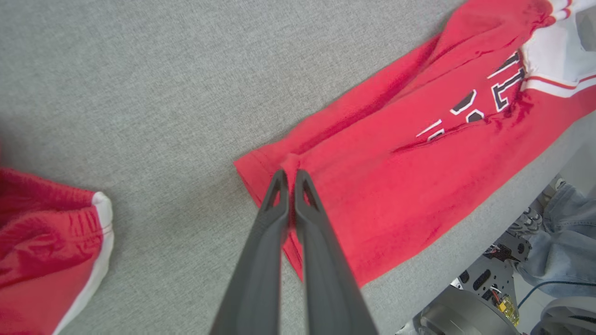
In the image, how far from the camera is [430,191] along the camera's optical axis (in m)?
0.196

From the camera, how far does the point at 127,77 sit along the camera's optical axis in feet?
0.504

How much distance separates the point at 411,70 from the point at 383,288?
19.3cm

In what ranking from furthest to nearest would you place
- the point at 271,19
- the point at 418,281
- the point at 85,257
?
the point at 418,281 → the point at 271,19 → the point at 85,257

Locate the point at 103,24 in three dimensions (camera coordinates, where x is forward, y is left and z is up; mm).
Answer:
(153, 136, 96)

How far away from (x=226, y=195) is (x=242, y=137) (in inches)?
1.72

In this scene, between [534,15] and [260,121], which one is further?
[534,15]

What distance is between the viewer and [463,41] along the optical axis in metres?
0.195

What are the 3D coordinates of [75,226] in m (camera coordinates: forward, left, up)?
(0.118, 0.119, -0.035)

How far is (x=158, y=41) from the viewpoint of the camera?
158 mm

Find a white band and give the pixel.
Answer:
(105, 248)

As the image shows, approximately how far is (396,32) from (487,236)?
0.748ft

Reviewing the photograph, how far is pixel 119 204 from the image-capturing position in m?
0.150

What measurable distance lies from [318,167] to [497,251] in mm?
631

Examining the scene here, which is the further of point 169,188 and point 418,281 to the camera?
point 418,281

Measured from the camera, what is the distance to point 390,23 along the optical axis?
0.193m

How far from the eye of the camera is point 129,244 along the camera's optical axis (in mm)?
151

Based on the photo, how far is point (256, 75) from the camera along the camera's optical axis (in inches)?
6.68

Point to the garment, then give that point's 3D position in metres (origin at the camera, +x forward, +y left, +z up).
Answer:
(396, 162), at (0.187, -0.081, -0.001)
